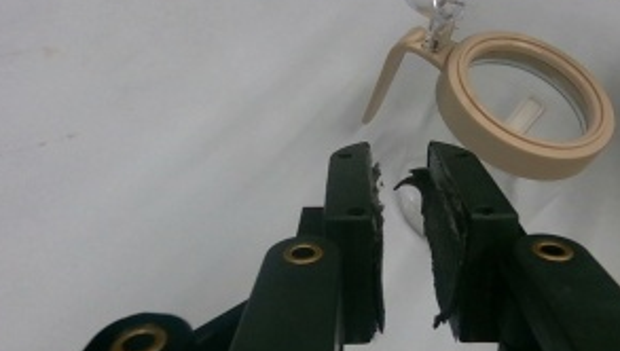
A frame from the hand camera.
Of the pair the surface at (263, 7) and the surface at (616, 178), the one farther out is the surface at (263, 7).
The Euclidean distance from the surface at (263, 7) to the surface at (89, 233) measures 211 mm.
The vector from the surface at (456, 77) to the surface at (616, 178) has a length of 191 mm.
